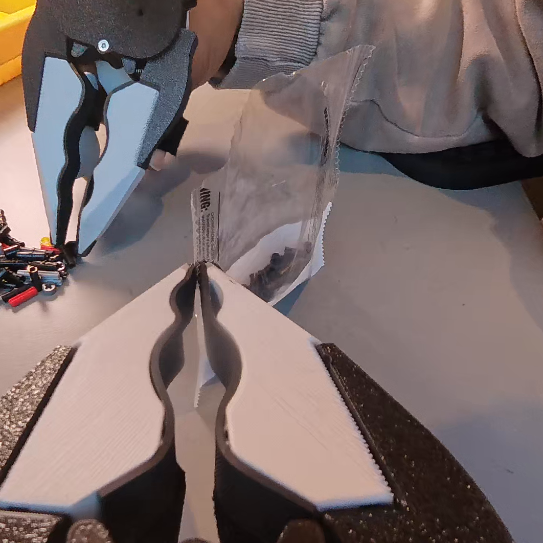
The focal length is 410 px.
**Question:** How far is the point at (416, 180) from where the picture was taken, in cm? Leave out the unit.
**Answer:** 37.7

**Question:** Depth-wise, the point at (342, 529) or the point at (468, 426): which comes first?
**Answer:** point at (342, 529)

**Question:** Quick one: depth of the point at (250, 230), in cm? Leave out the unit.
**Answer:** 15.1

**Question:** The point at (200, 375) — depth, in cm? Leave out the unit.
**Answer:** 19.6

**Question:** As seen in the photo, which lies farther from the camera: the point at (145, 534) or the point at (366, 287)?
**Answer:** point at (366, 287)

